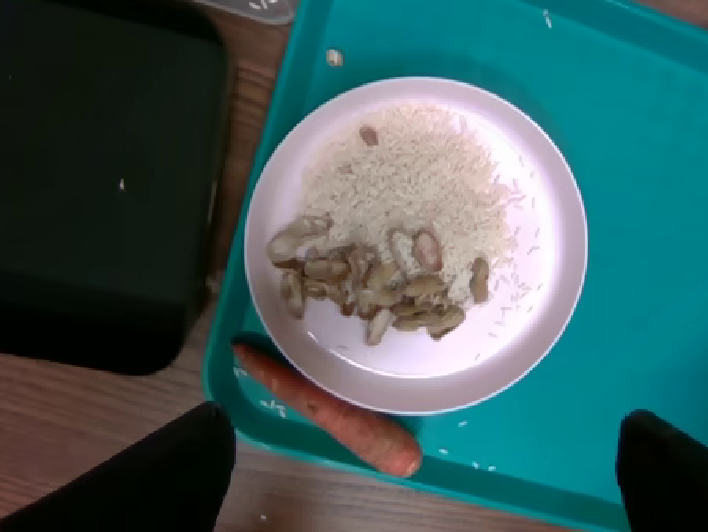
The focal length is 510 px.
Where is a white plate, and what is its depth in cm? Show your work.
Pixel: (417, 375)
Edge pixels: (246, 245), (586, 245)
Size in the image = 586 - 246 = 340 px
True size: about 18.7 cm
Distance from the camera = focal length * true size / size in the image = 510 * 18.7 / 340 = 28.1 cm
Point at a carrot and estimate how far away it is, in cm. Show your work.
Pixel: (365, 430)
Edge pixels: (234, 345), (418, 467)
Size in the image = sqrt((418 - 234)^2 + (467 - 345)^2) = 221 px
True size: about 12.7 cm
Distance from the camera = focal length * true size / size in the image = 510 * 12.7 / 221 = 29.3 cm
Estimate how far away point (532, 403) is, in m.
0.323
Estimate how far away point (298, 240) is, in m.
0.284
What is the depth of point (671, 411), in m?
0.331
